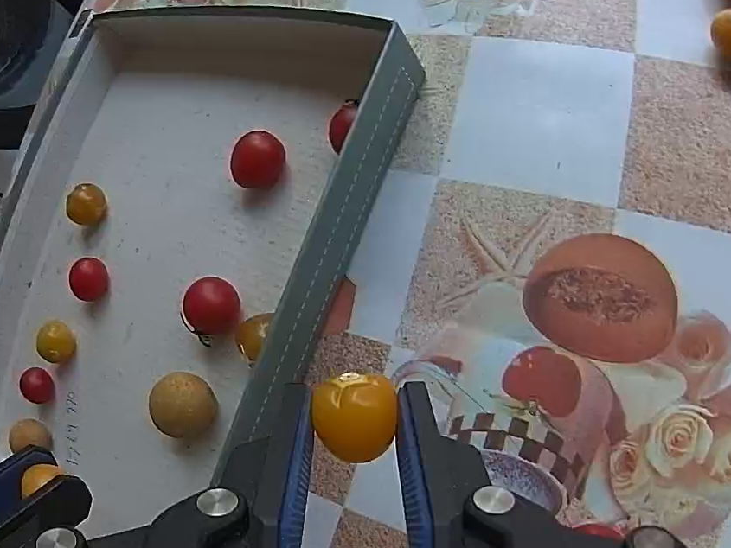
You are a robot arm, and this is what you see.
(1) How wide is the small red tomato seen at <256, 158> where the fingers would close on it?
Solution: roughly 2.3 centimetres
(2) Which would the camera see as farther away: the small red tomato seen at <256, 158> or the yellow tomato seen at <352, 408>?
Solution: the small red tomato
